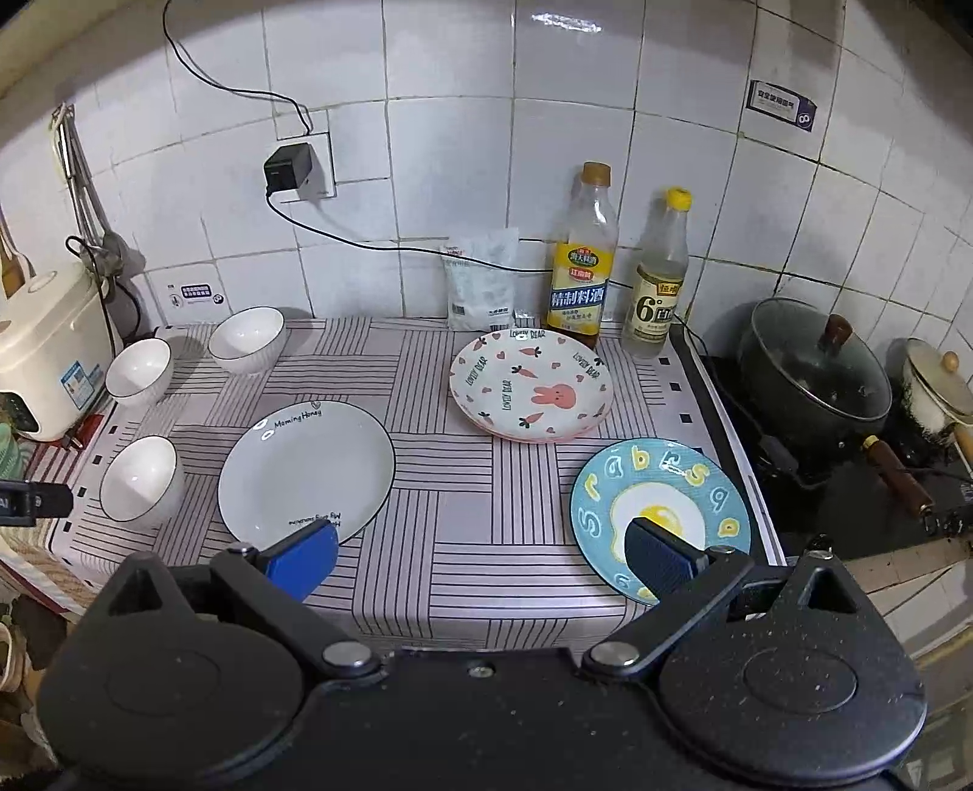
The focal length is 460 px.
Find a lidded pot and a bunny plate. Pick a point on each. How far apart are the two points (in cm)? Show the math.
Lidded pot: pixel (815, 372), depth: about 51.3 cm
Bunny plate: pixel (531, 387), depth: about 56.4 cm
Offset in the image plane: about 41.2 cm
Depth offset = 56.4 - 51.3 = 5.1 cm
Straight-line distance = sqrt(offset in the image plane^2 + depth offset^2) = sqrt(41.2^2 + 5.1^2) = 41.5 cm
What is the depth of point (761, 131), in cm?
42.9
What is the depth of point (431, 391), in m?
0.57
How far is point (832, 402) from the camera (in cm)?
47.8
